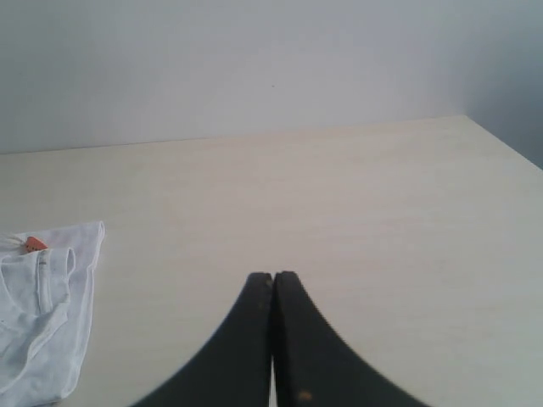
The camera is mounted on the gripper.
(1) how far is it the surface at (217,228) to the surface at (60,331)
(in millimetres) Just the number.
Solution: 185
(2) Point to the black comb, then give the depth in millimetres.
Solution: no black comb in this image
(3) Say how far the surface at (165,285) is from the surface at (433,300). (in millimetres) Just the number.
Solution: 251
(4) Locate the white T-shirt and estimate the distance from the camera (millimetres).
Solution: (38,314), 372 mm
